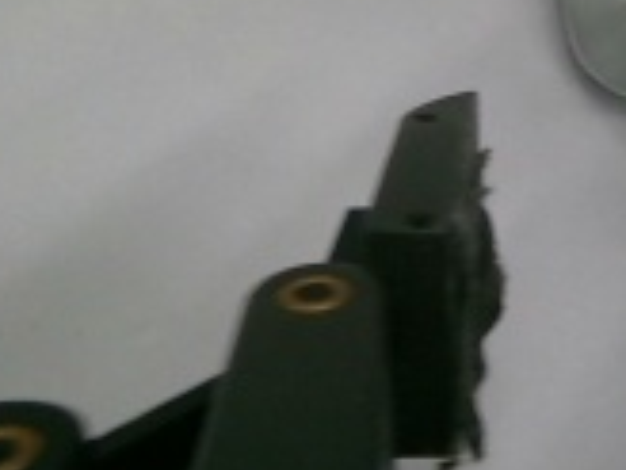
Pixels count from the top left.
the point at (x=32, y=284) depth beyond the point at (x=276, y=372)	8.0cm
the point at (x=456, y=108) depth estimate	10.0cm
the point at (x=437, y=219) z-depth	7.7cm
